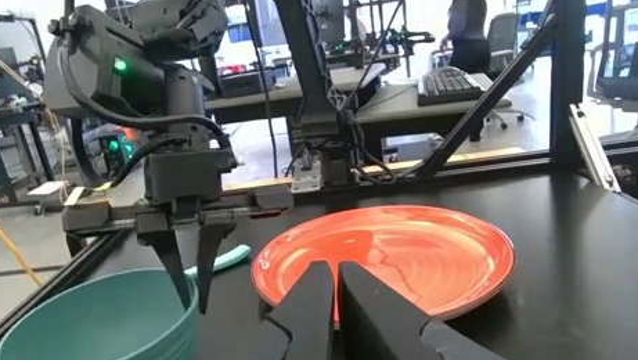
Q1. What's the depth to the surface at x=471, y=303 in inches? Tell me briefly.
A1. I'd say 14.7 in.

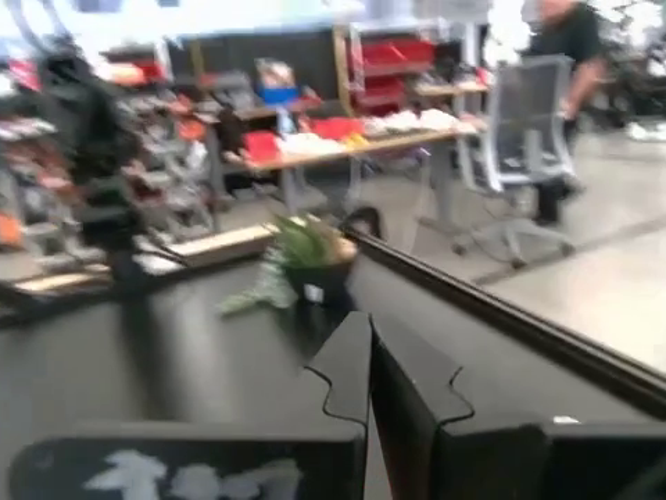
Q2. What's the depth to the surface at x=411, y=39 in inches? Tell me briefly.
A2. I'd say 167.8 in.

